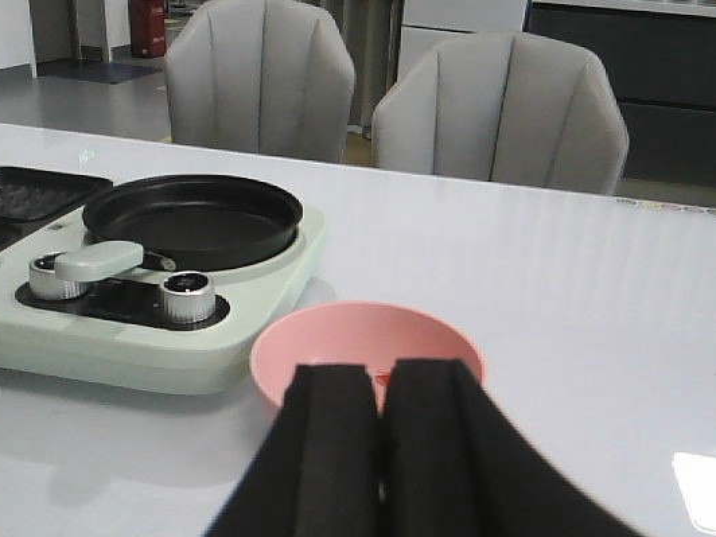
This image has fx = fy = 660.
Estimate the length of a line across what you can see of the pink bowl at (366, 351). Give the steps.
Real span ≈ 13.0 cm
Opposite edges: (251, 353), (481, 353)
Apparent span = 481 − 251 = 230 px
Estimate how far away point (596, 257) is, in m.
0.680
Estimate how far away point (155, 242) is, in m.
0.501
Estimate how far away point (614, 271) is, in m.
0.651
